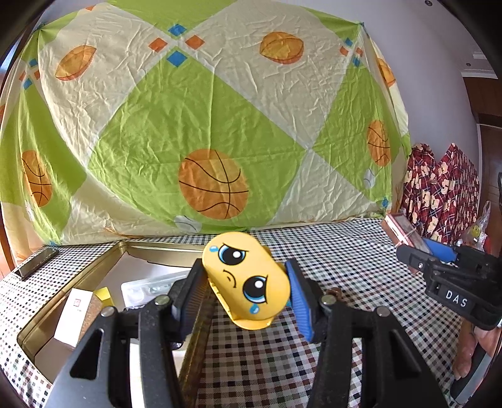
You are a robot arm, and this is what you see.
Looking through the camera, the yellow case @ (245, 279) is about 10.3 cm away.
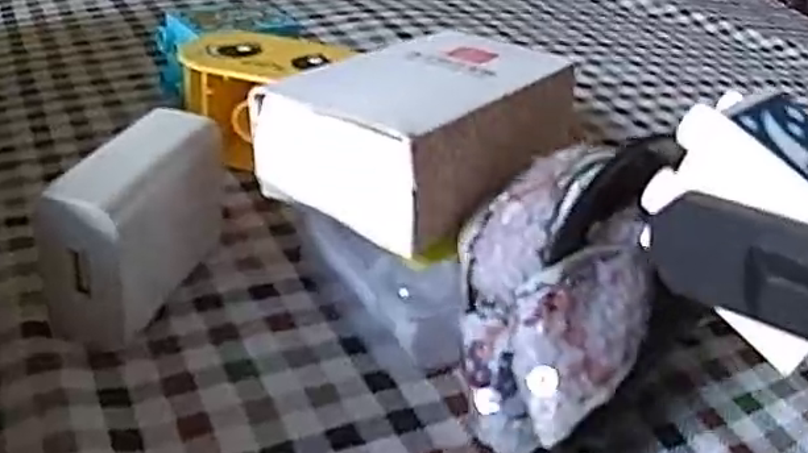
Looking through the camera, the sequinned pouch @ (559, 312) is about 13.1 cm away.
